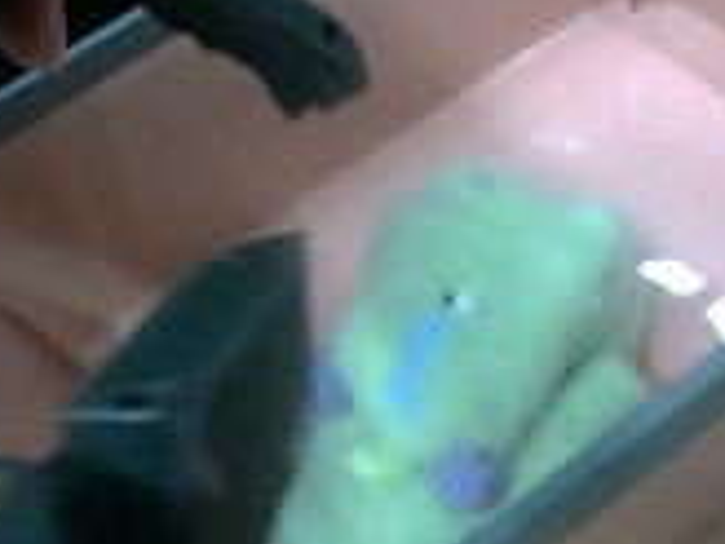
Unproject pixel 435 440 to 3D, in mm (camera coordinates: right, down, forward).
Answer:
(17, 38, 219)

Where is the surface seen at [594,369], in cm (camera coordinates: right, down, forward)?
(5.4, 2.3, 21.8)

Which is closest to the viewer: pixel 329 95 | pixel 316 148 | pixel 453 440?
pixel 329 95

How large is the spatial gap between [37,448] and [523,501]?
0.174m

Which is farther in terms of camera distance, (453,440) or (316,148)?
(316,148)

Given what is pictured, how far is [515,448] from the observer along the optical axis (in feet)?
0.708

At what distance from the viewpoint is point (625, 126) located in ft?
1.014

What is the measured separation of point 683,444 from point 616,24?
0.214 metres

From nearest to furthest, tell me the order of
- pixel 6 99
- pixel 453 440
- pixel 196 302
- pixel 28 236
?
pixel 196 302
pixel 453 440
pixel 6 99
pixel 28 236

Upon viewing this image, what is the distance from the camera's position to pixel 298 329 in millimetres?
98

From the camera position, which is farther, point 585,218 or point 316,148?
point 316,148

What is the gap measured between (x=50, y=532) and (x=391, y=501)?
156 mm

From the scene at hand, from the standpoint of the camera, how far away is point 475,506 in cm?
21.2

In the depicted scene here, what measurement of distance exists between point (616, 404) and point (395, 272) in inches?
2.56

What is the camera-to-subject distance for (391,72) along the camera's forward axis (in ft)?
1.059

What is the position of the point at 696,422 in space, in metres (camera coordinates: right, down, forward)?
(0.057, 0.026, 0.159)

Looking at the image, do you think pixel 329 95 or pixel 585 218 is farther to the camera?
pixel 585 218

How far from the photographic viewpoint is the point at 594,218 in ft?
0.733

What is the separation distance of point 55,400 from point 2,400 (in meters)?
0.028

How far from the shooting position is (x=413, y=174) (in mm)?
328

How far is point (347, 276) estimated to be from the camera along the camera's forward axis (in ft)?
1.027

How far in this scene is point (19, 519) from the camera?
0.224ft

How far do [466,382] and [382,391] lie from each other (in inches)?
0.89
